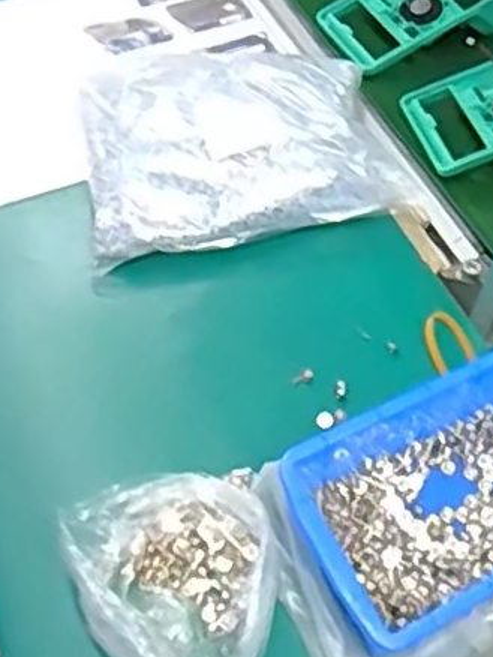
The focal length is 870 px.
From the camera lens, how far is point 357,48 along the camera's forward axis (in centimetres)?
67.4

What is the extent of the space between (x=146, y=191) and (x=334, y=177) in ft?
0.395

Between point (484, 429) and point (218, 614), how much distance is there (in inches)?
6.67

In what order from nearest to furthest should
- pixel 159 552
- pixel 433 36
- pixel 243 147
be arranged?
pixel 159 552 < pixel 243 147 < pixel 433 36

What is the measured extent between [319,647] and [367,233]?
25.0 cm

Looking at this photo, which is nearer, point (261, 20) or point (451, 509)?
point (451, 509)

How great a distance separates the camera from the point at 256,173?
54.6 cm

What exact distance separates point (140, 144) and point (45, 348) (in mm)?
142

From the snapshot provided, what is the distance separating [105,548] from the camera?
43.8 centimetres

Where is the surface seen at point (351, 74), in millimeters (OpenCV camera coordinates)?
(79, -191, 639)

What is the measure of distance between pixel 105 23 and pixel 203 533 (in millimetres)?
424

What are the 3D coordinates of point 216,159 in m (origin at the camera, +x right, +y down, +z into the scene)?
(-0.019, -0.108, 0.548)

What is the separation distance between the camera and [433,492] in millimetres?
466

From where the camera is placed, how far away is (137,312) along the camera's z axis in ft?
1.786

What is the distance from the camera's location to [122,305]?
0.544 metres

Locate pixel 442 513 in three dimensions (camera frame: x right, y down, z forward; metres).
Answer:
(0.100, 0.092, 0.460)

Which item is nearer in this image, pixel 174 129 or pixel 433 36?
pixel 174 129

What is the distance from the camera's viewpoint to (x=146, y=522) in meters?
0.455

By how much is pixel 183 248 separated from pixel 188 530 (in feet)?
0.568

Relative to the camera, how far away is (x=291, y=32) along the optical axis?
70.1 centimetres

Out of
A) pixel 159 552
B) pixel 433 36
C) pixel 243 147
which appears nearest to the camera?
pixel 159 552

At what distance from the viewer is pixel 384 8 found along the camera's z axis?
2.273ft

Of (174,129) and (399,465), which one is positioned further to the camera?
(174,129)
